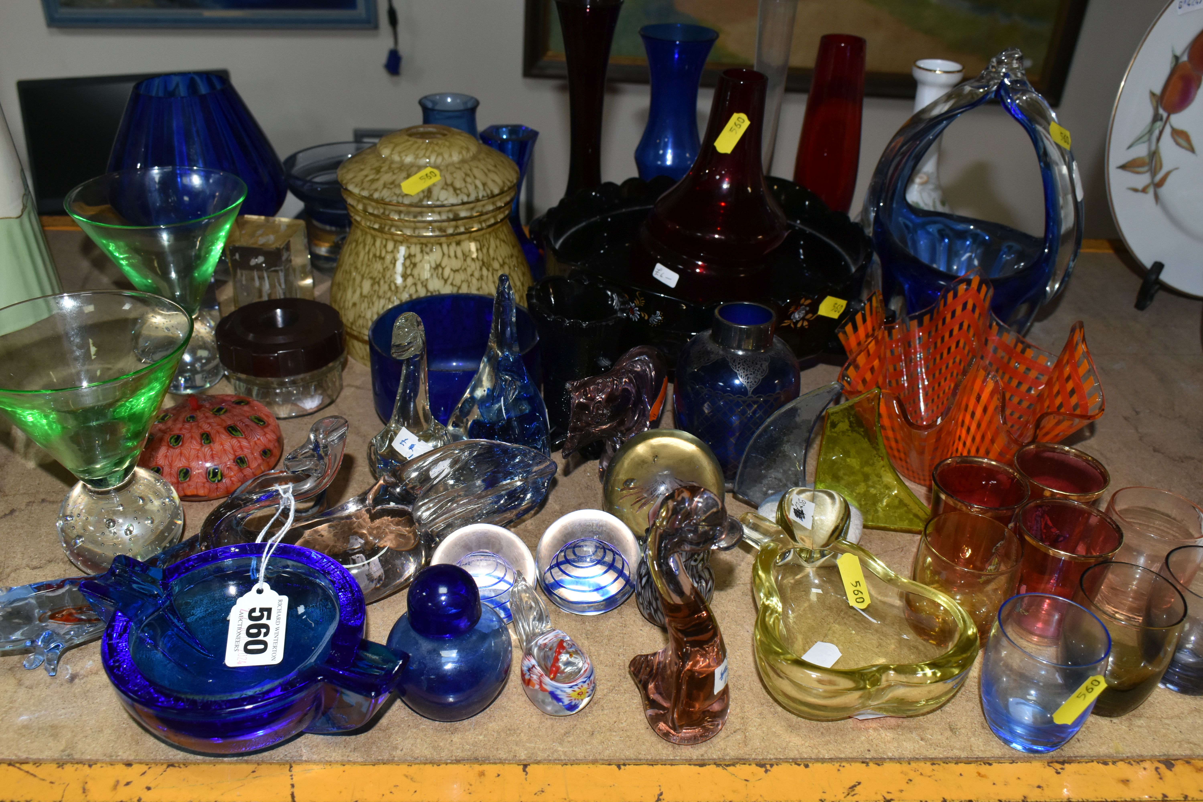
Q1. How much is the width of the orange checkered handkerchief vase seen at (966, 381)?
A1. Approx. 187 mm

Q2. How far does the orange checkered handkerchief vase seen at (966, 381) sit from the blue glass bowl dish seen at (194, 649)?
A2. Approx. 541 mm

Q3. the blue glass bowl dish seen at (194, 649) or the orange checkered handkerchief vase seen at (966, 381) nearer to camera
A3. The blue glass bowl dish

